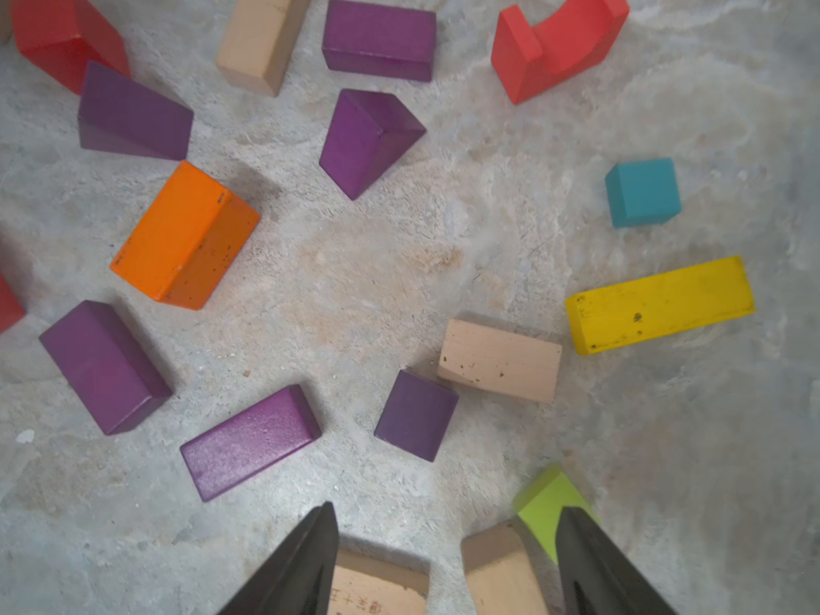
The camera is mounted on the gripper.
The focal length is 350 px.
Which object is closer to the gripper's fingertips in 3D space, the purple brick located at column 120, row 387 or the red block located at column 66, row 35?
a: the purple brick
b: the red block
a
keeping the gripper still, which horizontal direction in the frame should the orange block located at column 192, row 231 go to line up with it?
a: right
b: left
a
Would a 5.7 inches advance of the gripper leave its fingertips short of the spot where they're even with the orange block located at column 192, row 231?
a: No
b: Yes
a
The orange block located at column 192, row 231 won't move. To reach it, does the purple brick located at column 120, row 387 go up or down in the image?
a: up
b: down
a
